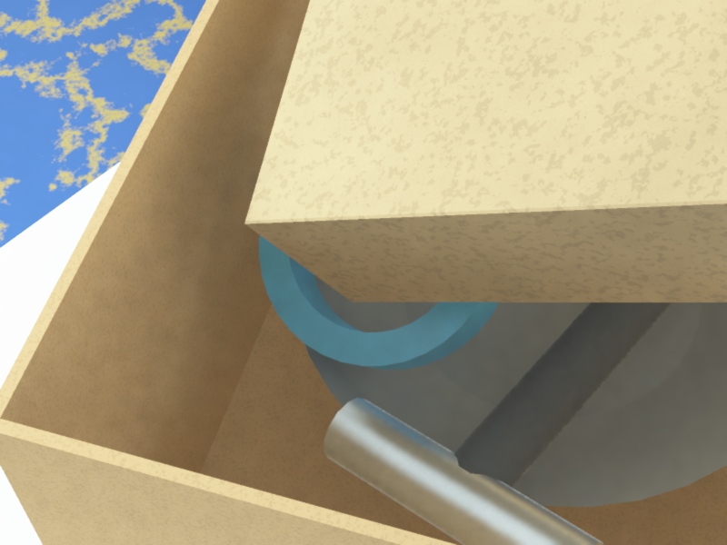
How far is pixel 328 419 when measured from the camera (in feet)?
2.22

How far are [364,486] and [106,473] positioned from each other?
242mm

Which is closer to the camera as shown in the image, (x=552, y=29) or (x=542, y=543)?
(x=552, y=29)

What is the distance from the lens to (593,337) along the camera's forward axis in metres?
0.54

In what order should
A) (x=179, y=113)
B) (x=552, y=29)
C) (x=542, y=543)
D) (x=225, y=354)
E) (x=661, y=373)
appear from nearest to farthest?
(x=552, y=29) → (x=542, y=543) → (x=179, y=113) → (x=661, y=373) → (x=225, y=354)

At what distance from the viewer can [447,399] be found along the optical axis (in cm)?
58.8

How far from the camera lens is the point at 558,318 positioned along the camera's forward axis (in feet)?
2.01

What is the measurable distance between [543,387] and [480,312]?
41mm

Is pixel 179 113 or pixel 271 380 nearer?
pixel 179 113

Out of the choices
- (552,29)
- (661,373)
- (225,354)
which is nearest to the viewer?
(552,29)

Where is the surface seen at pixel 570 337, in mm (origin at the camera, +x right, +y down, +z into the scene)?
(81, 25, 547)

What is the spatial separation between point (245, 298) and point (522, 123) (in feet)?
0.86

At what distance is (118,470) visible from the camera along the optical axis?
424mm

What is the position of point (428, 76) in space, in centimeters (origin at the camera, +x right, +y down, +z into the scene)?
(2.2, -6.5, 46.5)

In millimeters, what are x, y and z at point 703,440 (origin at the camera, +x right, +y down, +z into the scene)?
(138, 68, 563)

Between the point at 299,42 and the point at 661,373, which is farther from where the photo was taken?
the point at 661,373

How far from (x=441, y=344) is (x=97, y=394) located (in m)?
0.13

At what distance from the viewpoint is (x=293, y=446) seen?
0.67m

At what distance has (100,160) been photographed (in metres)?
1.92

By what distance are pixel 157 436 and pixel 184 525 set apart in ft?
0.48

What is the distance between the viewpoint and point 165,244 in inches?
21.34

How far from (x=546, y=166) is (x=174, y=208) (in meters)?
0.18

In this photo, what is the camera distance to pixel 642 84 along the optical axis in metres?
0.41
